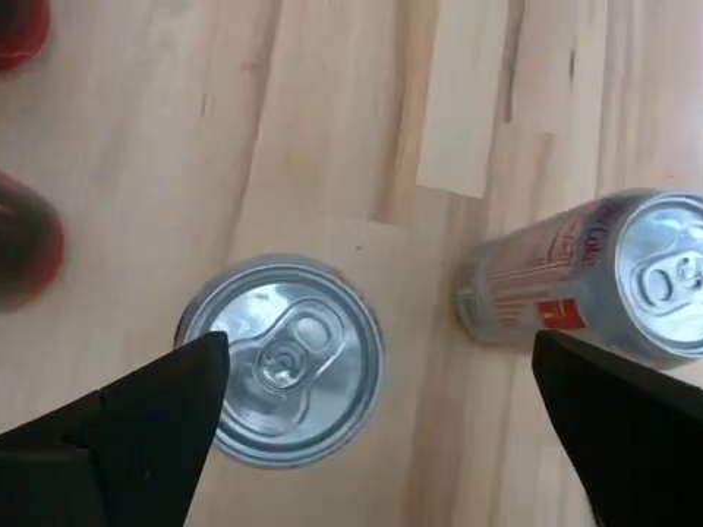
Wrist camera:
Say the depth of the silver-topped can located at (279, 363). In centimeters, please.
12.6
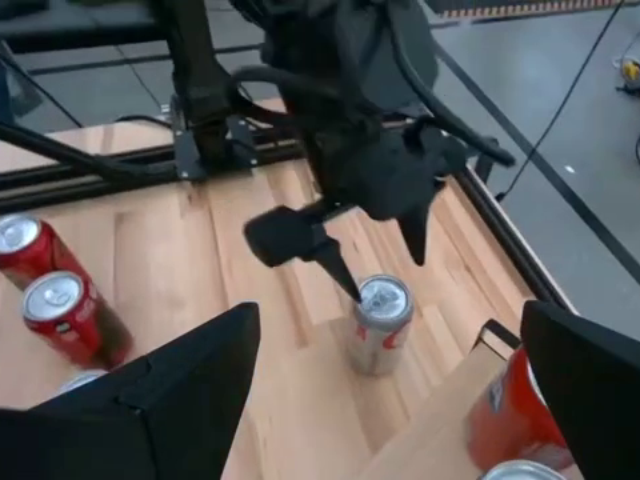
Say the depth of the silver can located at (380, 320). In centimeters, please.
40.4
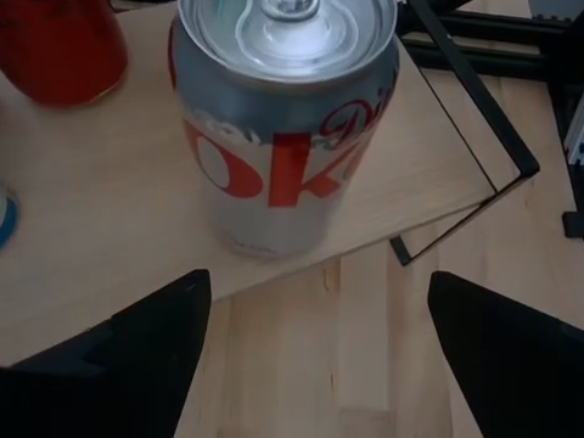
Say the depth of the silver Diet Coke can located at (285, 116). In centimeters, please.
9.2
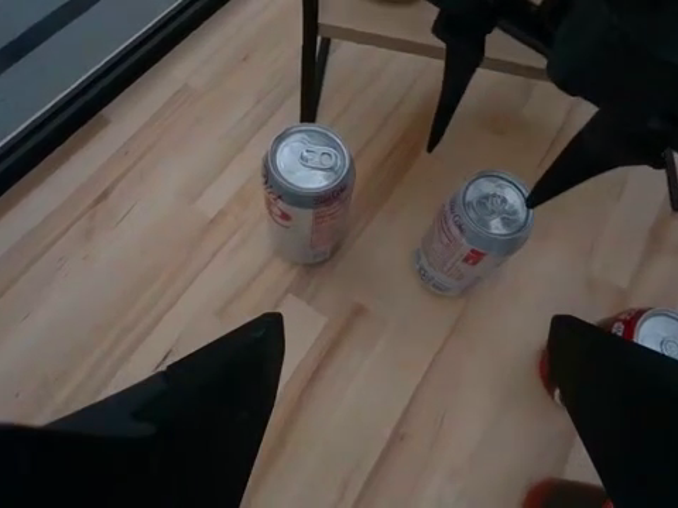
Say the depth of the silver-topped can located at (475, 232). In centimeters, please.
30.1
